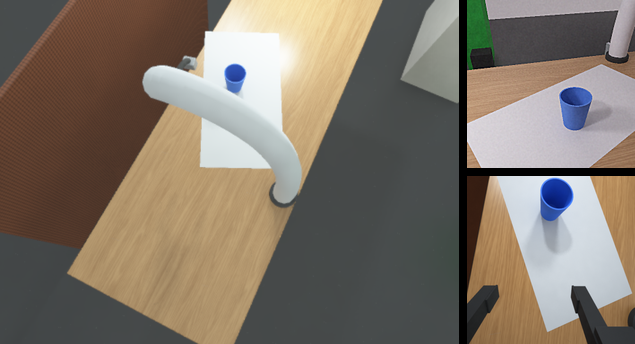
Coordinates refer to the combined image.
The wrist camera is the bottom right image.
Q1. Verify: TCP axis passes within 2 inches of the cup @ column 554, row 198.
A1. No

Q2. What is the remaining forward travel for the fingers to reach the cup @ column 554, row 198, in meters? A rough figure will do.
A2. About 0.26 meters

